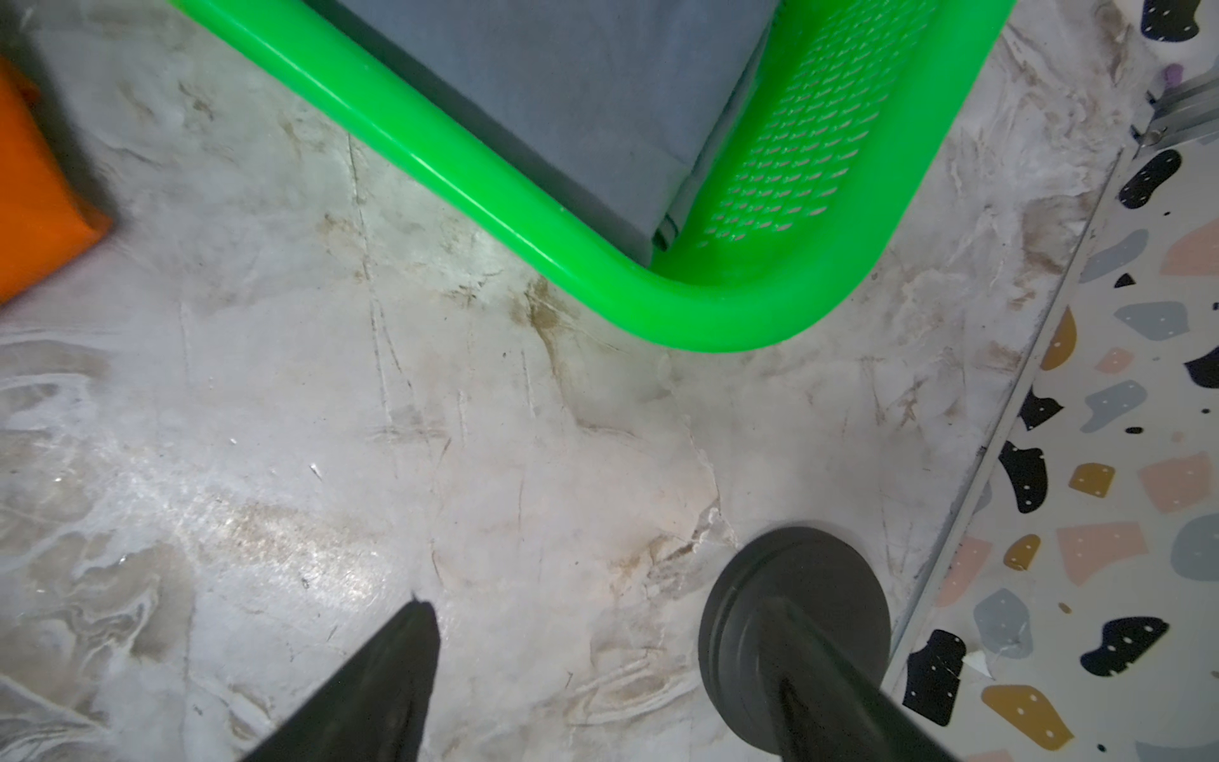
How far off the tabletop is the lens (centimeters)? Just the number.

20.8

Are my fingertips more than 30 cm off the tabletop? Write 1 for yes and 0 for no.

0

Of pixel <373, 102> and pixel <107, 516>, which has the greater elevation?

pixel <373, 102>

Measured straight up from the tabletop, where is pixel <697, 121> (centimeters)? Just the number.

5.4

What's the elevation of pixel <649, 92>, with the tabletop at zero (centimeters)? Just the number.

5.8

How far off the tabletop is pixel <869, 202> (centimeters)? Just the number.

9.6

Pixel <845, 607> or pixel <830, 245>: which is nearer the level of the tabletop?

pixel <845, 607>

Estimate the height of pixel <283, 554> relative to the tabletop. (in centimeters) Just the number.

0.0

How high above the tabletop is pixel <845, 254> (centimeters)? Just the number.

9.7

